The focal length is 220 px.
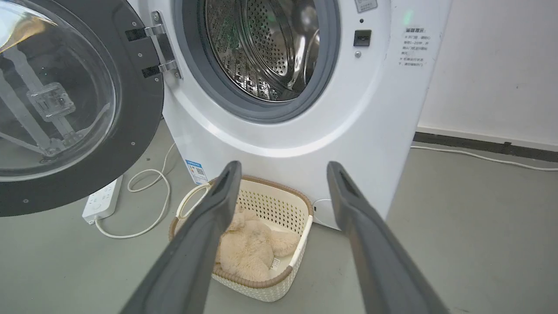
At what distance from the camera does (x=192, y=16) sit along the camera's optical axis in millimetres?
436

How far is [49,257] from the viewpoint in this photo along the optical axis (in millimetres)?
619

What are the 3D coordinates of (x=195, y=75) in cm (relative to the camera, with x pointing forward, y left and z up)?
(48.7, 18.8, 18.3)

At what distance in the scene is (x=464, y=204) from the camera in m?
0.612

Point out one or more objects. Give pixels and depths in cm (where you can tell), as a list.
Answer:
- printed label [414,46]: 26.7 cm
- looped white cable [169,196]
- white wall [493,66]: 62.4 cm
- steel drum [266,43]
- dark skirting [480,146]: 76.0 cm
- white power strip [103,200]: 75.2 cm

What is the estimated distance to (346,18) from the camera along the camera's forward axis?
0.981ft

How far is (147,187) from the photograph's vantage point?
0.829 metres

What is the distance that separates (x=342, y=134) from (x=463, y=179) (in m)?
0.591

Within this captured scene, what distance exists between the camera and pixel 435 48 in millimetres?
259

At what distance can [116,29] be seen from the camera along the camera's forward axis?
0.389m

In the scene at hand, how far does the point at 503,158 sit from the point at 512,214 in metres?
0.264

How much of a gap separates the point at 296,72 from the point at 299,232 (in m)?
0.520

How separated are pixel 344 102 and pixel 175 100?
416 mm

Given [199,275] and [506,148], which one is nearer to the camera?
[199,275]

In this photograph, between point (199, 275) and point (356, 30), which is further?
point (356, 30)

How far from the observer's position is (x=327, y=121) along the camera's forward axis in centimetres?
40.6

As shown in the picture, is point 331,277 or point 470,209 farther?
point 470,209

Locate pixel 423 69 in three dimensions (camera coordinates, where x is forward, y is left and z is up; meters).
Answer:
(0.276, -0.193, 0.114)
